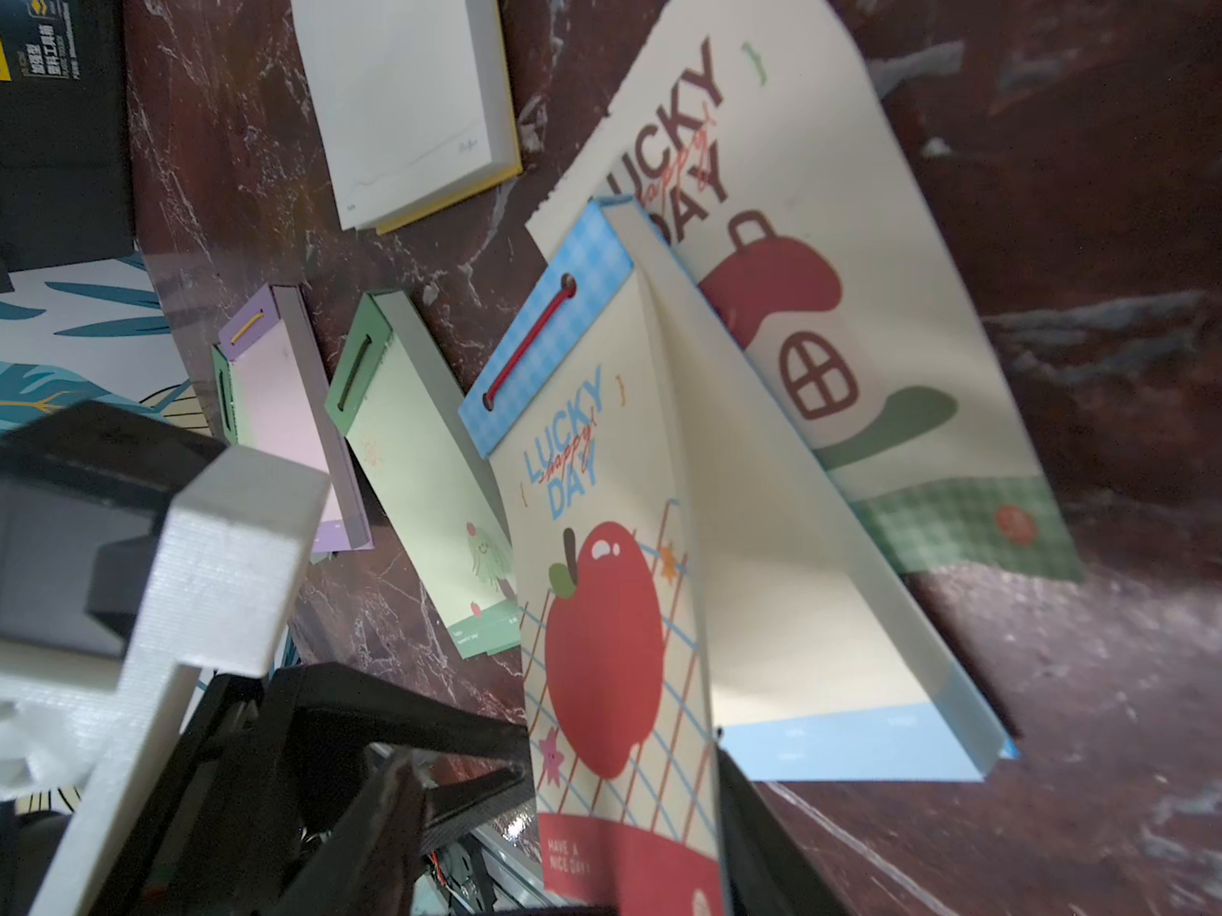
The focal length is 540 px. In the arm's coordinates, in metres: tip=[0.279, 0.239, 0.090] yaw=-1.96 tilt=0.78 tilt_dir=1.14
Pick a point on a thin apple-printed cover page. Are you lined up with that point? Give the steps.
Thin apple-printed cover page: pixel (743, 137)
Going straight down, the gripper lands at: (626, 708)
Gap right in the image ≈ -0.019 m (measured parallel to the ground, though from here the point appears right of the landing spot)
Gap up in the image ≈ 0.098 m
Image right, in the arm's axes = (cos(yaw), sin(yaw)) = (cos(-1.96), sin(-1.96)) = (-0.379, -0.925)
Image up, in the arm's axes = (-sin(yaw), cos(yaw)) = (0.925, -0.379)
Move = gap right × image right + gap up × image up = -0.019 × (-0.379, -0.925) + 0.098 × (0.925, -0.379) = (0.098, -0.020) m
Target = tip + move = (0.279, 0.239) + (0.098, -0.020) = (0.377, 0.219) m
Length of the move = √(0.098² + (-0.020)²) = 0.100 m
Lined up (within 0.02 m)? 0.100 ≥ 0.02, so no
